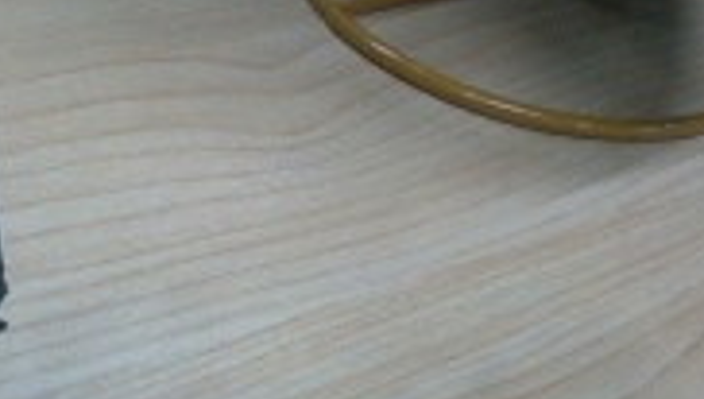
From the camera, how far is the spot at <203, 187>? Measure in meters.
Depth: 0.19 m.
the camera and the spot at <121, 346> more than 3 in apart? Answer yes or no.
yes
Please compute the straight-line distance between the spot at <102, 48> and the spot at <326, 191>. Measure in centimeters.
Best guess: 7 cm.
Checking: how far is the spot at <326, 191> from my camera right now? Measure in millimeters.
189 mm or so.
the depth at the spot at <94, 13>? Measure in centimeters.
Roughly 22 cm from the viewpoint.
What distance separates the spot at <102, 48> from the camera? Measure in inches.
About 8 in from the camera.
